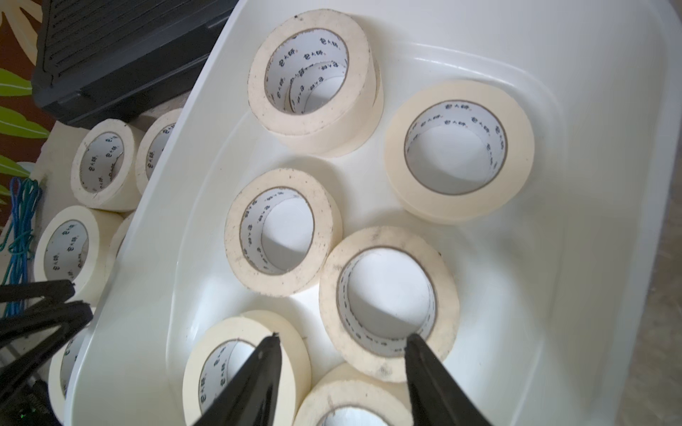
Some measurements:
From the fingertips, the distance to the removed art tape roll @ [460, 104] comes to 20.9 cm.
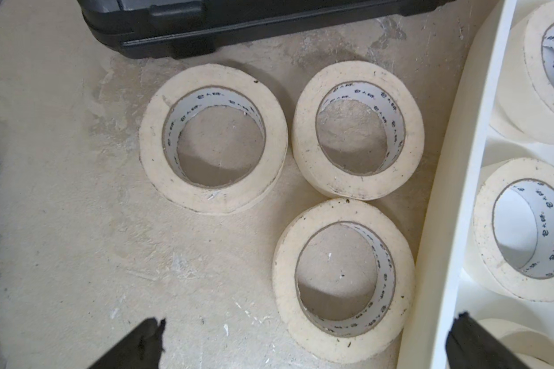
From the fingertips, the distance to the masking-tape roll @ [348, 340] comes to 14.8 cm.
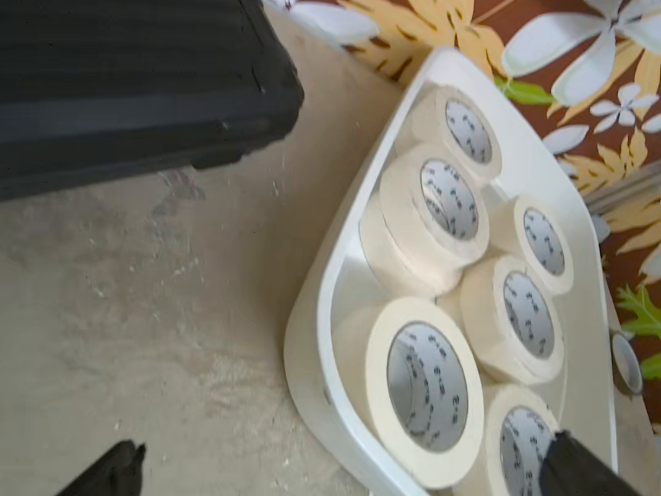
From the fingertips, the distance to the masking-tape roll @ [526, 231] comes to 42.8 cm.
